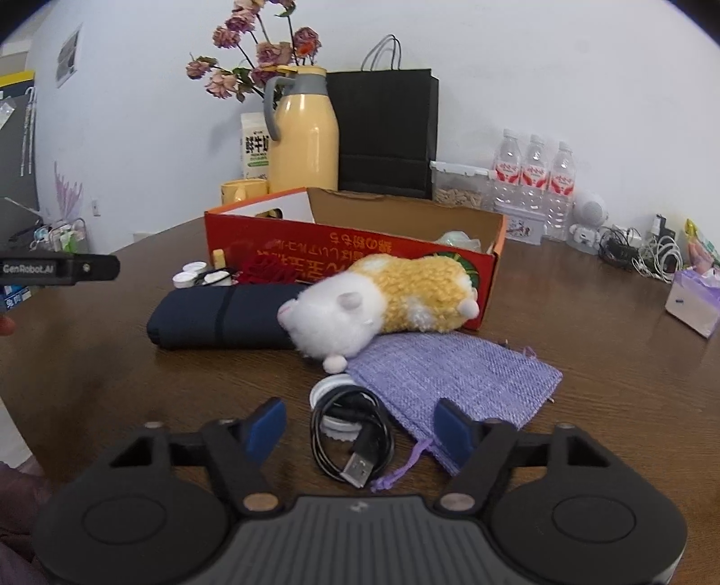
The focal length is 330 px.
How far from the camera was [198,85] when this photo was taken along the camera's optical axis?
78.4 centimetres

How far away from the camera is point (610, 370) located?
236mm

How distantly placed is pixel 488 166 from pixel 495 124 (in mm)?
103

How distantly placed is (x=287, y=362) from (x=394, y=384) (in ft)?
0.28

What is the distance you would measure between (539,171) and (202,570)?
30.18 inches

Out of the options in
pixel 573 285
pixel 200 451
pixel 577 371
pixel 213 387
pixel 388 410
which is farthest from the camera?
pixel 573 285

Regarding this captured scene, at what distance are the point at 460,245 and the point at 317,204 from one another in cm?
30.3

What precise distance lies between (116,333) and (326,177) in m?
0.47

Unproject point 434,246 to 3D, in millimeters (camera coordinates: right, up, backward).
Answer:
(59, 64, -263)

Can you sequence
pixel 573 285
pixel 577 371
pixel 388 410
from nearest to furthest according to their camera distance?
pixel 388 410 < pixel 577 371 < pixel 573 285

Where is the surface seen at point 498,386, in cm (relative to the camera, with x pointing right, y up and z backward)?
(7.8, -3.5, -17.8)

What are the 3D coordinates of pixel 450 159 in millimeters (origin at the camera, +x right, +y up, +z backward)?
(204, 379, -683)

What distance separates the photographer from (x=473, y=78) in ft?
1.86

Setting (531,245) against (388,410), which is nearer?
(388,410)

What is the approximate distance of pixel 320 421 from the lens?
6.56 inches

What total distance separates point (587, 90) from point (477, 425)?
81.4cm

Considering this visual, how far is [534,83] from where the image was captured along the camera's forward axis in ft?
1.70

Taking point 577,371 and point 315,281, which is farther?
point 315,281

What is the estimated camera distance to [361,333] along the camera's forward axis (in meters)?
0.21

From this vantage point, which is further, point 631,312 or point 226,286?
point 631,312

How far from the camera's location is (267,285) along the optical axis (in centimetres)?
27.8

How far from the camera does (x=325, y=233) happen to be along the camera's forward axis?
29.9cm

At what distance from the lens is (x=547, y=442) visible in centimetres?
7.8
